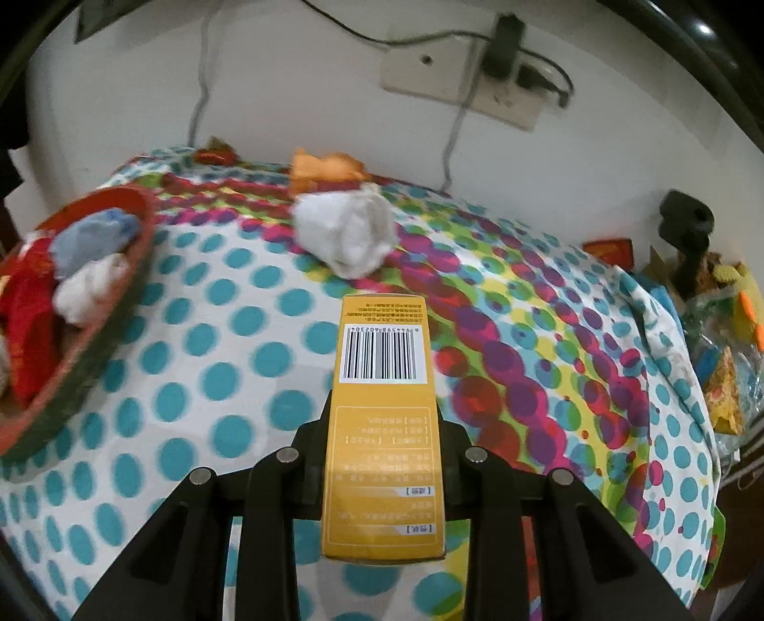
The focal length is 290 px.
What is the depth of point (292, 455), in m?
0.075
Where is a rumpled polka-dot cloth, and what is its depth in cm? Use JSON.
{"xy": [216, 372], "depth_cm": 14.8}
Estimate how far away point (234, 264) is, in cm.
20.3
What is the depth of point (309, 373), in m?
0.159
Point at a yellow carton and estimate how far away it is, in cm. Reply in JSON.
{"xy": [384, 430], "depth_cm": 7.2}
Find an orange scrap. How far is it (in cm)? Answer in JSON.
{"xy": [324, 167], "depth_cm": 25.0}
